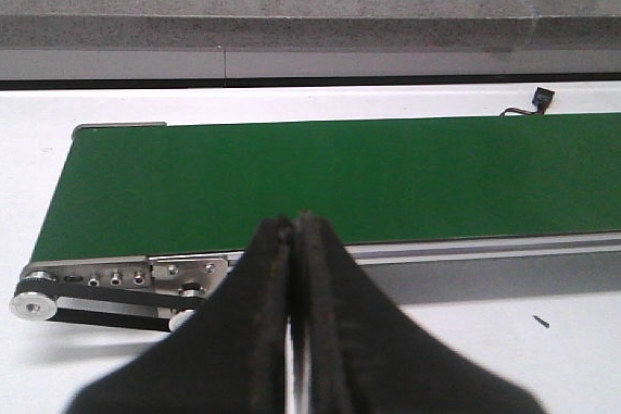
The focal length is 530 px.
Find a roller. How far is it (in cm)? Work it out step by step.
Pixel: (36, 302)
Endpoints: (10, 306), (55, 306)
Apparent size = 55 - 10 = 45 px
True size ≈ 2.7 cm
Depth = focal length × true size / apparent size = 530 × 2.7 / 45 = 31.8 cm
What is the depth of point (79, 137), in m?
0.458
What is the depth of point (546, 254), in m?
0.403
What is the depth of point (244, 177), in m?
0.427
